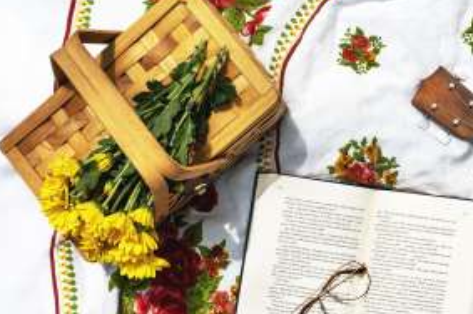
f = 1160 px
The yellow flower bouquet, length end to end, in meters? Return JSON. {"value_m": 0.29}
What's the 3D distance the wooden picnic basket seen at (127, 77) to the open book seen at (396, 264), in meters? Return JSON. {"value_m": 0.42}
